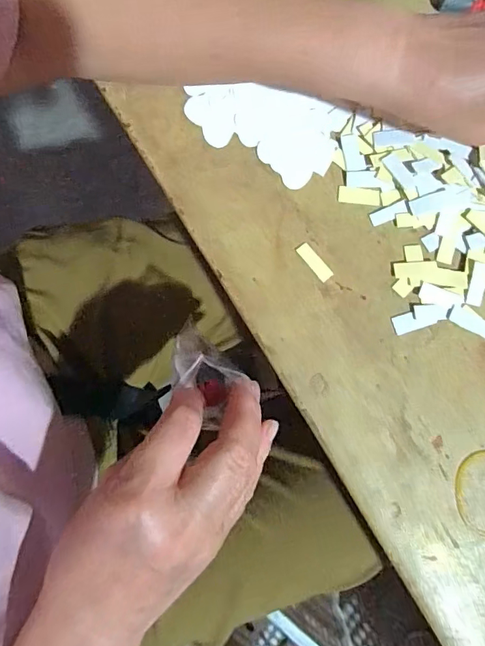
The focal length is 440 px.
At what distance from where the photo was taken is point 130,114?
297mm

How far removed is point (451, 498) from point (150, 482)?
0.180 metres

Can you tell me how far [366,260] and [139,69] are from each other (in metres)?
0.188

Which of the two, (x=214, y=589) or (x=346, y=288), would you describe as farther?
(x=214, y=589)

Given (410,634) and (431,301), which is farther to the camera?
(410,634)

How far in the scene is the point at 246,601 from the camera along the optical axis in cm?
39.1

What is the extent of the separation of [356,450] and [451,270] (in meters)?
0.131

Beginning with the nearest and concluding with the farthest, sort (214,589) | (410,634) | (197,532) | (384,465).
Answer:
(197,532) < (384,465) < (214,589) < (410,634)

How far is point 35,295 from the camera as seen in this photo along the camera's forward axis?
0.404 meters

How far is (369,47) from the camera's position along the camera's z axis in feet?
0.648

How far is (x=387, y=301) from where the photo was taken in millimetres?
289

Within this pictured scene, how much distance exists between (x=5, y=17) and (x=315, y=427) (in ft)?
0.953

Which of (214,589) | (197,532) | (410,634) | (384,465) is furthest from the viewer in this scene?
(410,634)

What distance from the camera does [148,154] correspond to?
297 millimetres

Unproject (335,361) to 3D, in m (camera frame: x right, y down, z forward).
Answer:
(0.061, 0.020, 0.290)

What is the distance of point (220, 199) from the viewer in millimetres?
295

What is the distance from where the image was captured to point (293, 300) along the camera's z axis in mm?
291

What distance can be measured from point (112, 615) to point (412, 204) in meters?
0.283

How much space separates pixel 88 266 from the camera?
406mm

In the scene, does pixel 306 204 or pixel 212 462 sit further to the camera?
pixel 306 204

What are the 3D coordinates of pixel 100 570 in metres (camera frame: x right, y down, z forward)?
(-0.065, 0.110, 0.234)

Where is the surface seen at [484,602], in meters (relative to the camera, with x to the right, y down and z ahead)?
(0.139, 0.153, 0.279)

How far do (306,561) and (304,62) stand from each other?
359 mm
